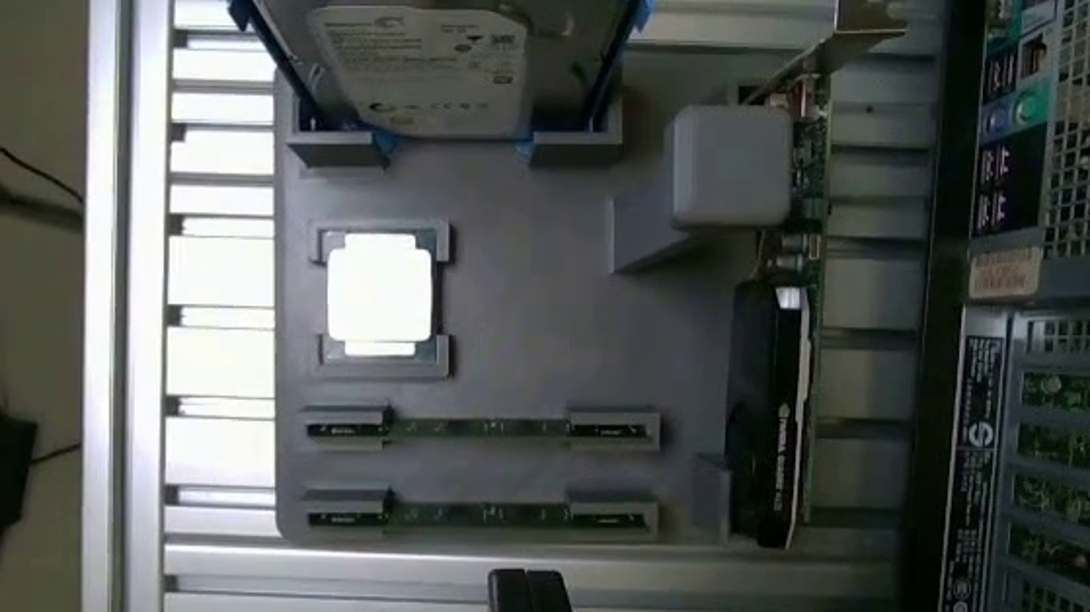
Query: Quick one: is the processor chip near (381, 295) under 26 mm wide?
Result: no
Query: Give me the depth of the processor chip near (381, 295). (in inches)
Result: 12.3 in
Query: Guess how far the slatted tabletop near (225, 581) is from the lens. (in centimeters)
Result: 34.3 cm
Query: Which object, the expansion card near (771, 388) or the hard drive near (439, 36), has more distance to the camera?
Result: the expansion card
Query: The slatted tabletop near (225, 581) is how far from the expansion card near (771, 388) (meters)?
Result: 0.244 m
